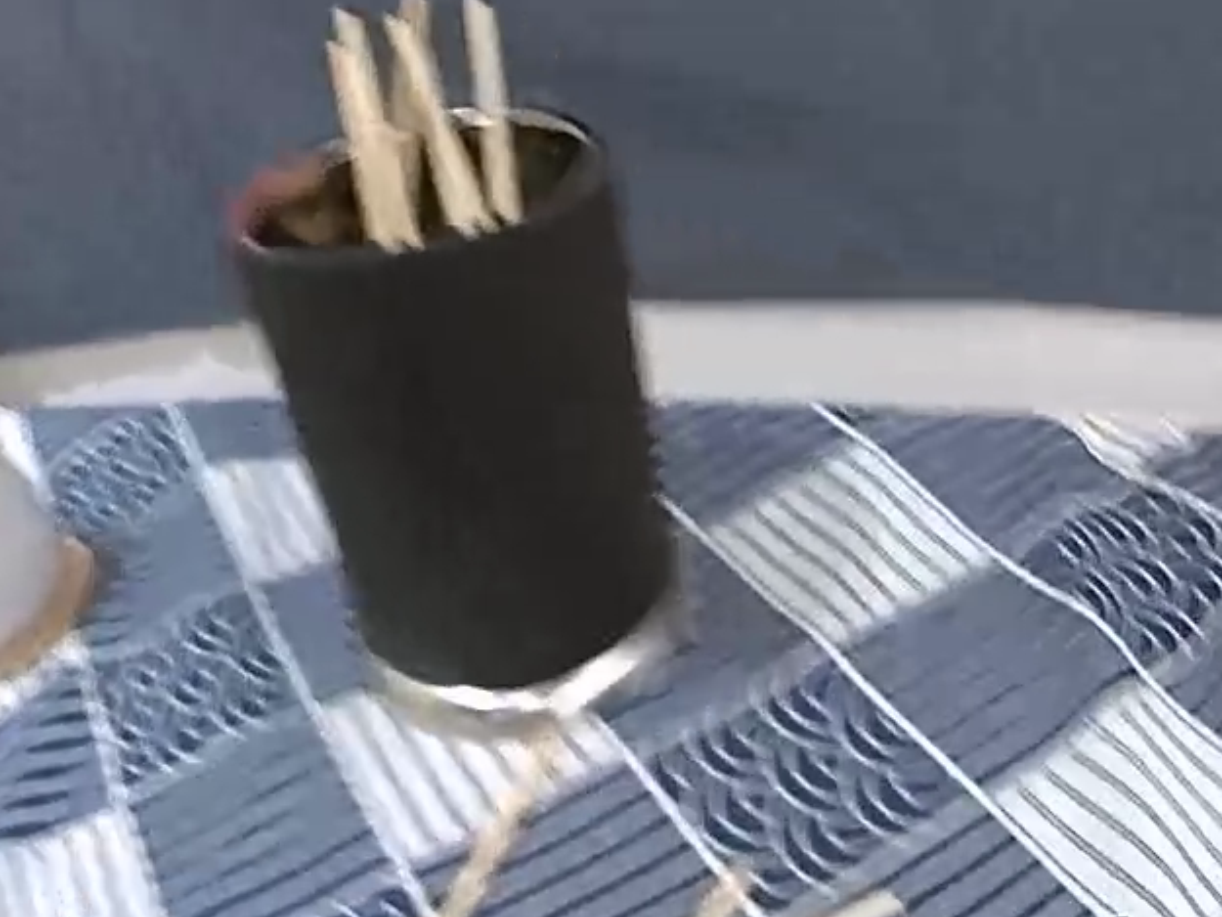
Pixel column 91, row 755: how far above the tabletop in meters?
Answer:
0.000
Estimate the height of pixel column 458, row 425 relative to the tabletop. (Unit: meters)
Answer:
0.109
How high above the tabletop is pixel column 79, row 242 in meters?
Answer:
0.061
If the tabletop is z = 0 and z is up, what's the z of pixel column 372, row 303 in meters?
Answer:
0.147
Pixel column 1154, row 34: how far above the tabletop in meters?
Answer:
0.139
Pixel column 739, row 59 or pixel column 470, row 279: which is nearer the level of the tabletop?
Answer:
pixel column 739, row 59
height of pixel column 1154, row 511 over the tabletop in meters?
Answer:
0.000
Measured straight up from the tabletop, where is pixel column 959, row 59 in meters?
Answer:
0.124
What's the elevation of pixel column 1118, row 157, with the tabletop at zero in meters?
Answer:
0.084
